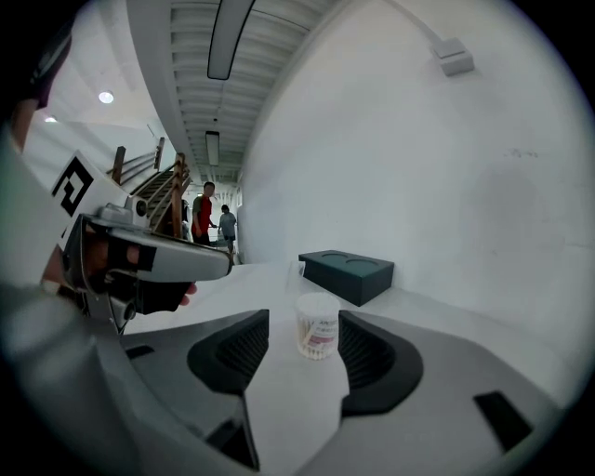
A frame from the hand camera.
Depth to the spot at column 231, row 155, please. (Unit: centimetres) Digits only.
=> 255.5
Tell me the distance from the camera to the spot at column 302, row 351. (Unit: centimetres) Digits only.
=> 15.5
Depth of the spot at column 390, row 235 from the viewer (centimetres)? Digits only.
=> 33.5
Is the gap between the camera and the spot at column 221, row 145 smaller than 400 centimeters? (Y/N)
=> Y
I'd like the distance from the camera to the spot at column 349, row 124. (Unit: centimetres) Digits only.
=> 40.6
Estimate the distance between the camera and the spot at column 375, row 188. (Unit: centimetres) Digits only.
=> 36.4
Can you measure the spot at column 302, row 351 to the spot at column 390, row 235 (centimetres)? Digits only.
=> 33.8
